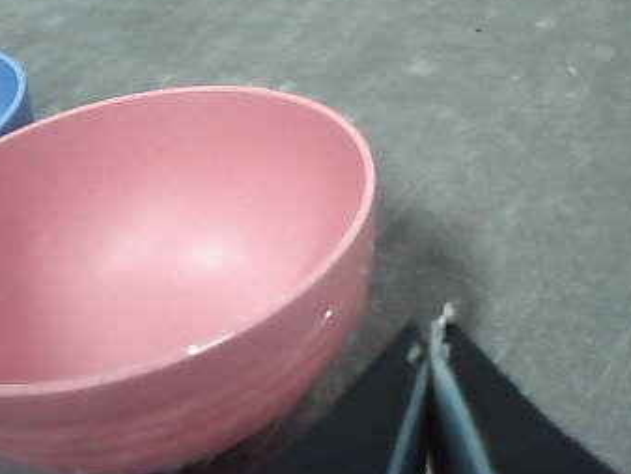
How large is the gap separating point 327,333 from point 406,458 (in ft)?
0.422

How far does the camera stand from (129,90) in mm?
495

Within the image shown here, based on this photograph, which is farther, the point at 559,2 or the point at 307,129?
the point at 559,2

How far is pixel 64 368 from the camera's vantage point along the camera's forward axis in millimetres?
289

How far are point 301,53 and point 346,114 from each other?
85mm

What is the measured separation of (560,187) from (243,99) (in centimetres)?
14.3

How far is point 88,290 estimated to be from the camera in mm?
311

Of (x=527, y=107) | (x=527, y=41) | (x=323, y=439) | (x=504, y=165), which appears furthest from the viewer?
(x=527, y=41)

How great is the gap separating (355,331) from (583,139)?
0.156m

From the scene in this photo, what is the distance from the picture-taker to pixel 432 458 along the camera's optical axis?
0.120 m

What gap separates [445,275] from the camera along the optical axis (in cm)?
32.5

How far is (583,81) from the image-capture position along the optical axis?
0.426 meters

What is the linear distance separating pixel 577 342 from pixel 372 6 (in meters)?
0.329

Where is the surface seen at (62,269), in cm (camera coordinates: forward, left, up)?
(31.0, 8.7, -1.1)

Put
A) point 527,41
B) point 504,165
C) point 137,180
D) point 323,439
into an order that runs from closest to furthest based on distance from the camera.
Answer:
point 323,439, point 137,180, point 504,165, point 527,41

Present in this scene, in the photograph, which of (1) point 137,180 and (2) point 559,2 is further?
(2) point 559,2

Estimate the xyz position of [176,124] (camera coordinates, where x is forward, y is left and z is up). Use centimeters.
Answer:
(31.9, 5.1, 4.2)

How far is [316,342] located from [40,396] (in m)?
0.066

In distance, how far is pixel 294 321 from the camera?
0.702ft

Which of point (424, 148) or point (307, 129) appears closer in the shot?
point (307, 129)

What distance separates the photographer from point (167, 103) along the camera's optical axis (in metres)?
0.317

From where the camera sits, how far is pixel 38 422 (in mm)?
205

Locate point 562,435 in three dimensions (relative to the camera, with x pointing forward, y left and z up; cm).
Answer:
(9.2, -2.7, -2.2)
